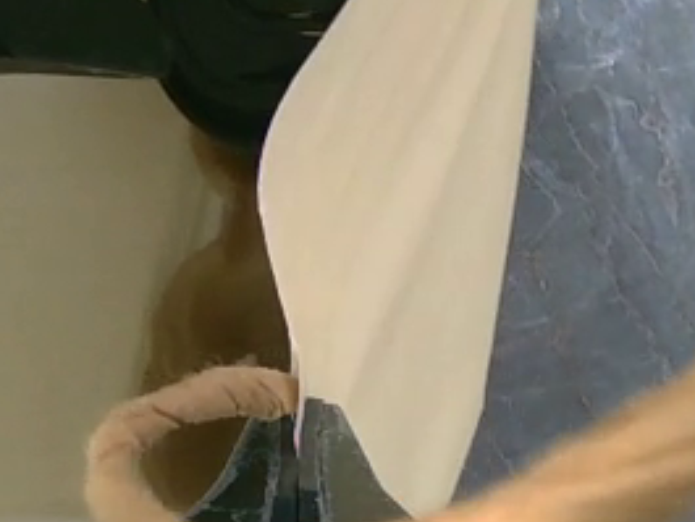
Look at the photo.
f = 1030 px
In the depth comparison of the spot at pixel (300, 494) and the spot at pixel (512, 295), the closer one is the spot at pixel (300, 494).
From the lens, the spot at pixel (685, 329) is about 38 cm away.
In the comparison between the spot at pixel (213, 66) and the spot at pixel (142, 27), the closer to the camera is the spot at pixel (142, 27).
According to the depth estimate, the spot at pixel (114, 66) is 22 cm from the camera.
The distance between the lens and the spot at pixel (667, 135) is 40 cm.
